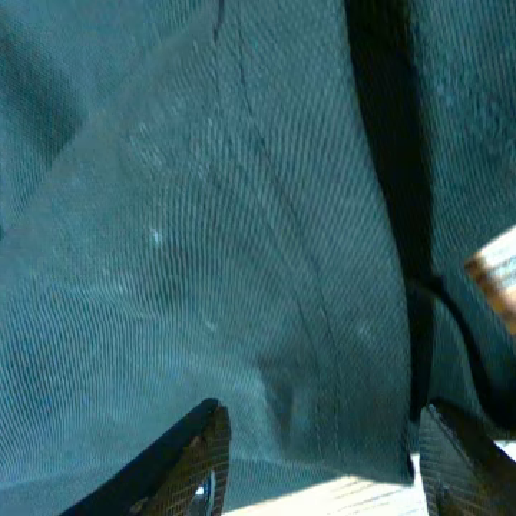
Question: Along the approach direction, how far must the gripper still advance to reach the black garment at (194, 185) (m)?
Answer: 0.026 m

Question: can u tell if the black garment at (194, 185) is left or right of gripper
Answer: Left

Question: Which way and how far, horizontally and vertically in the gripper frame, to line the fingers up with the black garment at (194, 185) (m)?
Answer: Left 0.028 m, up 0.043 m

